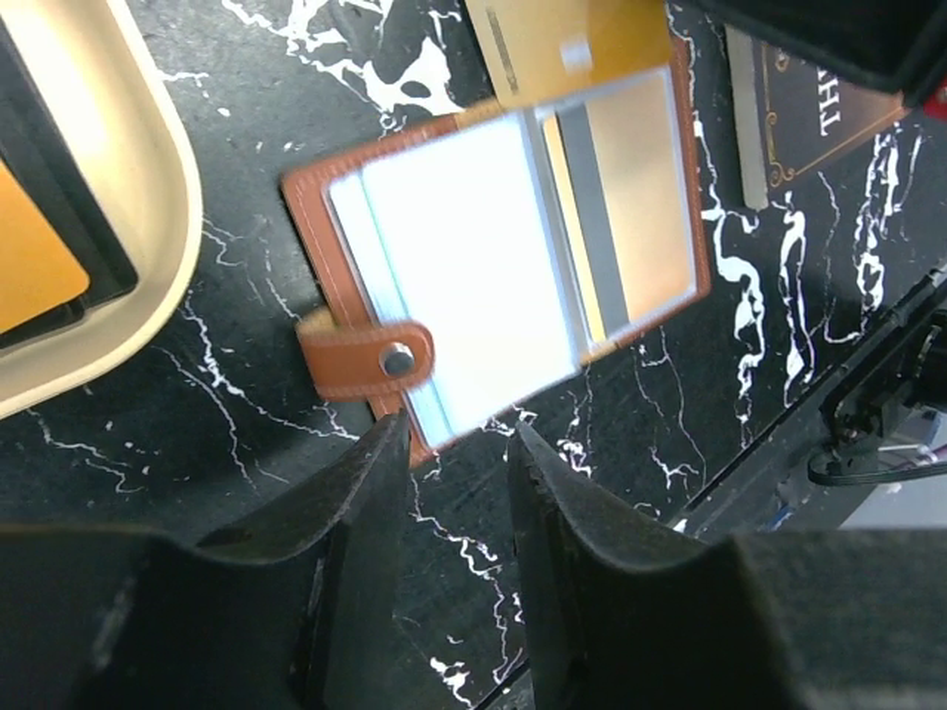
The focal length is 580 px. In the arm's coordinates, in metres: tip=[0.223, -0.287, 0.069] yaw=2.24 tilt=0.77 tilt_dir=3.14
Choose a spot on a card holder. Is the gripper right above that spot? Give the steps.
Card holder: pixel (363, 355)
Going straight down, the gripper lands at: (374, 376)
Gap right in the picture ≈ -0.014 m
Gap up in the picture ≈ 0.015 m
Picture right, in the arm's axes = (cos(yaw), sin(yaw)) = (cos(2.24), sin(2.24)) = (-0.620, 0.784)
Picture up, in the arm's axes = (-sin(yaw), cos(yaw)) = (-0.784, -0.620)
Move = gap right · picture right + gap up · picture up = -0.014 · (-0.620, 0.784) + 0.015 · (-0.784, -0.620) = (-0.003, -0.020) m
Goal = tip + move = (0.223, -0.287) + (-0.003, -0.020) = (0.220, -0.307) m
Length of the move = √((-0.003)² + (-0.020)²) = 0.02022 m
Lined up (within 0.02 m)? 0.02022 ≥ 0.02, so no
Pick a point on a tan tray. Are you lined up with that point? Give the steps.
Tan tray: pixel (83, 51)
Going straight down, the gripper lands at: (374, 376)
Gap right in the picture ≈ -0.069 m
Gap up in the picture ≈ 0.088 m
Picture right, in the arm's axes = (cos(yaw), sin(yaw)) = (cos(2.24), sin(2.24)) = (-0.620, 0.784)
Picture up, in the arm's axes = (-sin(yaw), cos(yaw)) = (-0.784, -0.620)
Move = gap right · picture right + gap up · picture up = -0.069 · (-0.620, 0.784) + 0.088 · (-0.784, -0.620) = (-0.026, -0.109) m
Goal = tip + move = (0.223, -0.287) + (-0.026, -0.109) = (0.197, -0.396) m
Length of the move = √((-0.026)² + (-0.109)²) = 0.112 m
Lined up (within 0.02 m)? 0.112 ≥ 0.02, so no
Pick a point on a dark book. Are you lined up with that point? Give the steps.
Dark book: pixel (801, 117)
Going straight down, the gripper lands at: (374, 376)
Gap right in the picture ≈ 0.197 m
Gap up in the picture ≈ 0.091 m
Picture right, in the arm's axes = (cos(yaw), sin(yaw)) = (cos(2.24), sin(2.24)) = (-0.620, 0.784)
Picture up, in the arm's axes = (-sin(yaw), cos(yaw)) = (-0.784, -0.620)
Move = gap right · picture right + gap up · picture up = 0.197 · (-0.620, 0.784) + 0.091 · (-0.784, -0.620) = (-0.193, 0.098) m
Goal = tip + move = (0.223, -0.287) + (-0.193, 0.098) = (0.030, -0.189) m
Length of the move = √((-0.193)² + 0.098²) = 0.216 m
Lined up (within 0.02 m)? 0.216 ≥ 0.02, so no
